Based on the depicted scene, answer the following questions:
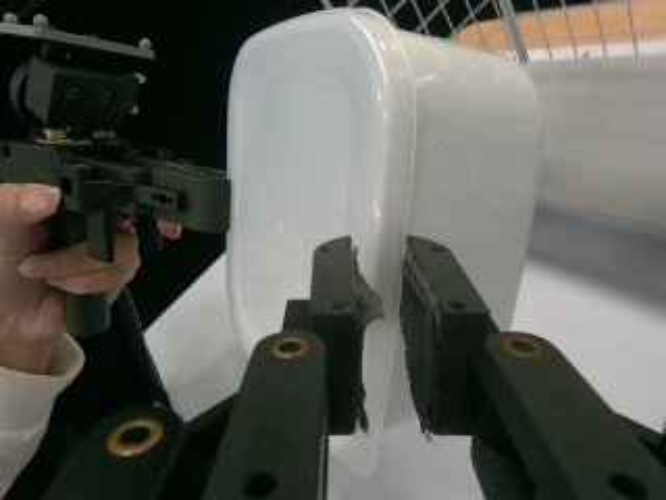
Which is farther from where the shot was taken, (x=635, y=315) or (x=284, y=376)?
(x=635, y=315)

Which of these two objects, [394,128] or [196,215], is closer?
[394,128]

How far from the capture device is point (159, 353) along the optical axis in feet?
1.576

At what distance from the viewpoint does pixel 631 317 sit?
0.788 feet

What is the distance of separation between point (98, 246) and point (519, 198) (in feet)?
0.609

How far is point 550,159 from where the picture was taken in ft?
1.078

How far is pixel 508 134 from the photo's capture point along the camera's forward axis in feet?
0.399

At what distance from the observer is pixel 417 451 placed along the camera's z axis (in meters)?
0.260

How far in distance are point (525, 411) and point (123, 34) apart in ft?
3.702

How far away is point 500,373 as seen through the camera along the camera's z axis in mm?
63

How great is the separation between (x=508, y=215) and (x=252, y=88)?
105 mm

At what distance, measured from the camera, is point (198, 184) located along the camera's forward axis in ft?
0.617

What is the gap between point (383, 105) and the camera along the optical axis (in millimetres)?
93

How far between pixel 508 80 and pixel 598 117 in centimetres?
25.7

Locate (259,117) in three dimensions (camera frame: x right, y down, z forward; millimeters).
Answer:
(-28, -50, 172)

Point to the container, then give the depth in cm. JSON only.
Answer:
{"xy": [463, 157], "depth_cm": 11.1}

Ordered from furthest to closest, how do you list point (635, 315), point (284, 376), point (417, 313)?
1. point (635, 315)
2. point (417, 313)
3. point (284, 376)

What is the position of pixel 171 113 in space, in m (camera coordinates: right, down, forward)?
(-0.376, -0.318, 1.058)
